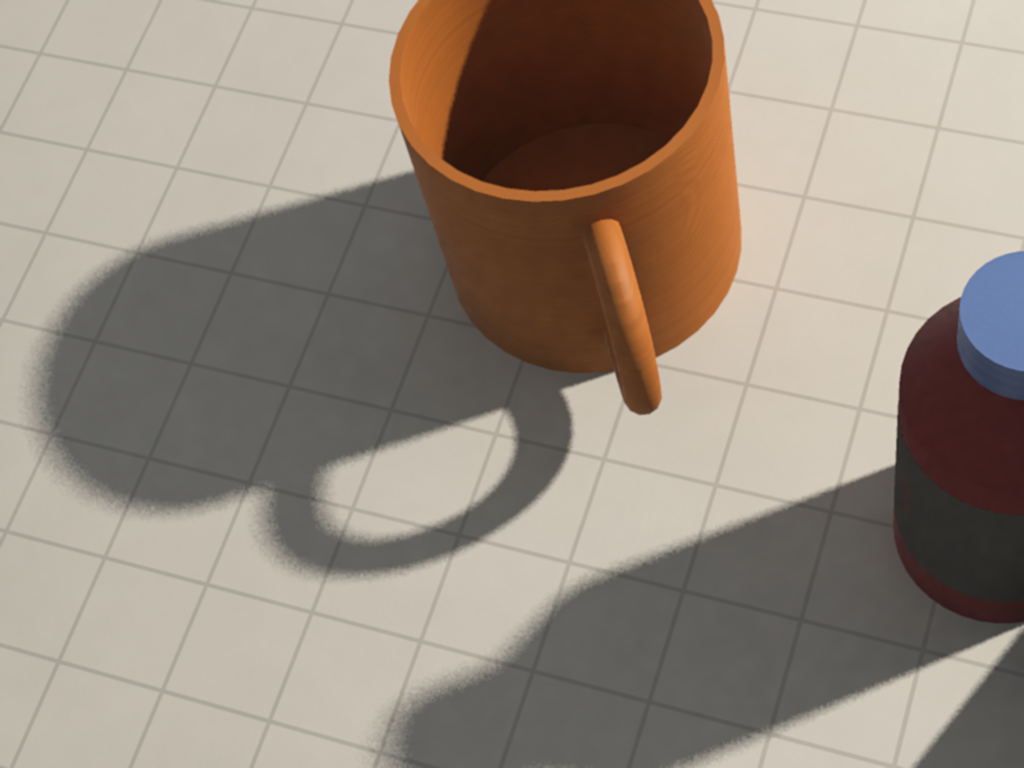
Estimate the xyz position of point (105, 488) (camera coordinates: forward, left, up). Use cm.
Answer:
(56.9, 11.7, -3.0)

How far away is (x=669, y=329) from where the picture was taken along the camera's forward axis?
0.55 meters

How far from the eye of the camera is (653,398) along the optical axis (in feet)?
1.65

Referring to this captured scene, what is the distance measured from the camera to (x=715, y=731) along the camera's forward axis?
1.666ft

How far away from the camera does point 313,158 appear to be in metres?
0.61

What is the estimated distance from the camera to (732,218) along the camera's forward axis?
54.8cm

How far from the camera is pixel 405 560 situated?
54.4 cm

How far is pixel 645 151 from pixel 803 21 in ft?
0.22

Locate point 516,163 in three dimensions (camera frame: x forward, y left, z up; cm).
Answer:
(59.6, -0.1, 6.6)

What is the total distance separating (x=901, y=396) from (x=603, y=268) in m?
0.08

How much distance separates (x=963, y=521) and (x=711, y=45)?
13.9 cm

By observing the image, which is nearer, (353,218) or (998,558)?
(998,558)

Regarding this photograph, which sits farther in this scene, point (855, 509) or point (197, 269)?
point (197, 269)

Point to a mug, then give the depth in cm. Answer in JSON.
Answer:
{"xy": [569, 130], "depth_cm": 59.9}

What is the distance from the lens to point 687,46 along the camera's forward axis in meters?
0.54

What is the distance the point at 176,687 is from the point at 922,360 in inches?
8.68

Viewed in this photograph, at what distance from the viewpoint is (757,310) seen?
22.22 inches

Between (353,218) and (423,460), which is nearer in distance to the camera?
(423,460)
